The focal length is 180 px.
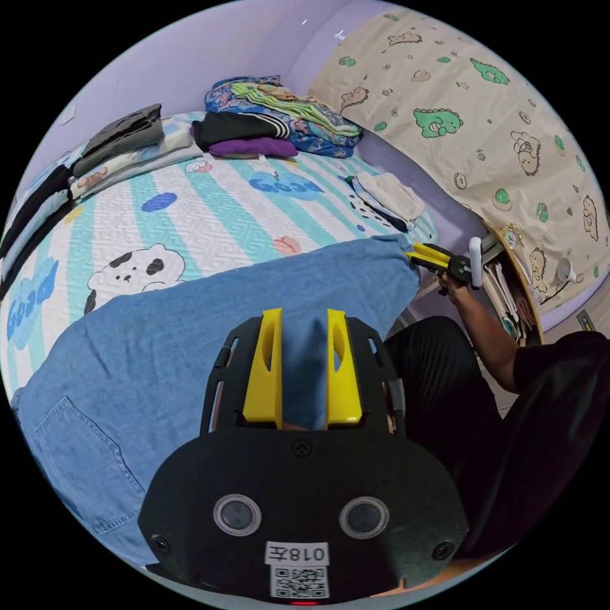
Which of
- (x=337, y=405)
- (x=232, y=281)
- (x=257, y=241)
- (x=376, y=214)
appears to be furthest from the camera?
(x=376, y=214)

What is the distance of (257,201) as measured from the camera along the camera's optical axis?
14.68 inches

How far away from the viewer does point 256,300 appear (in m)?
0.23

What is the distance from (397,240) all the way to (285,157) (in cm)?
54.3

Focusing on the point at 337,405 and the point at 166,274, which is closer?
the point at 337,405

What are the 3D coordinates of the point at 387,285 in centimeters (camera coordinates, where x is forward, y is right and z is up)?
(38.5, 18.5, 5.8)

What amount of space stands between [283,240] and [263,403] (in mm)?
331

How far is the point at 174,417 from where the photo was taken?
0.14m

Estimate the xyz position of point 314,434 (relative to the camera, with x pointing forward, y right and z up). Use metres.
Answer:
(0.050, 0.002, -0.040)

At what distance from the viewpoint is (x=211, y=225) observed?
0.29 metres

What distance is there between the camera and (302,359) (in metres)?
0.22

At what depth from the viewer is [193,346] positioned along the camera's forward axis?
0.17m

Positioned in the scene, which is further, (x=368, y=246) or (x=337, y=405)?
(x=368, y=246)

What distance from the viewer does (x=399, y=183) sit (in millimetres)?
754

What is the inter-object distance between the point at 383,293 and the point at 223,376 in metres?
0.37

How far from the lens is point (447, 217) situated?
0.80 metres

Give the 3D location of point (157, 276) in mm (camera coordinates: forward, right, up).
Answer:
(213, -229, 52)

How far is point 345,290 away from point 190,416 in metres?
0.29

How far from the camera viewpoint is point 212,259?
0.868 feet

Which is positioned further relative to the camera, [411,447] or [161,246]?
[161,246]

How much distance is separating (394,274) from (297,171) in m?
0.53

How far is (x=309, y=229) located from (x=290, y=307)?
0.781ft

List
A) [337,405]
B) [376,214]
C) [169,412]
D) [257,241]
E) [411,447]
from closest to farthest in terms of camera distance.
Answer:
[411,447]
[337,405]
[169,412]
[257,241]
[376,214]
